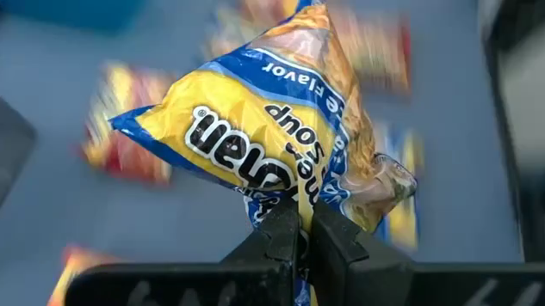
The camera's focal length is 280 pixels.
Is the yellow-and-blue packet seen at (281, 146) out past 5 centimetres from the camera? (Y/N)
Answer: Y
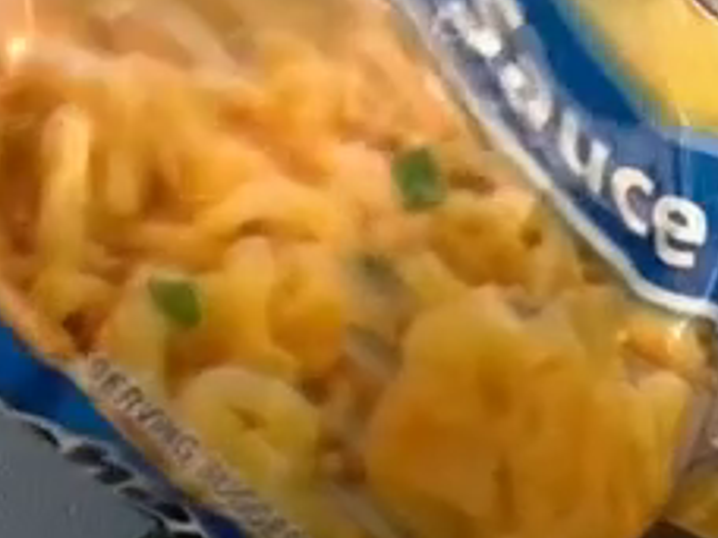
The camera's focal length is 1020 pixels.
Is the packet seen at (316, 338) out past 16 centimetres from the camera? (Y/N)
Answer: N
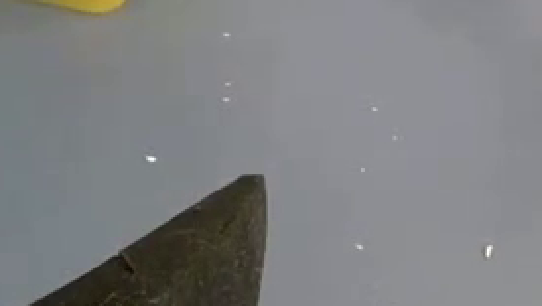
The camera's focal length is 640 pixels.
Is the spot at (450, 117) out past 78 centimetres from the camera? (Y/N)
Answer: N
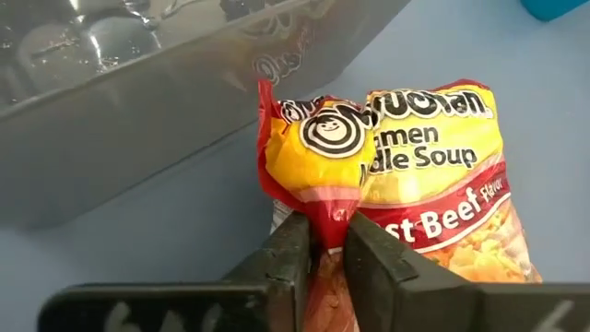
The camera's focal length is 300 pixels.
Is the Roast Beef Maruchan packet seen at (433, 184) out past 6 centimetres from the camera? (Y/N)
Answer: Y
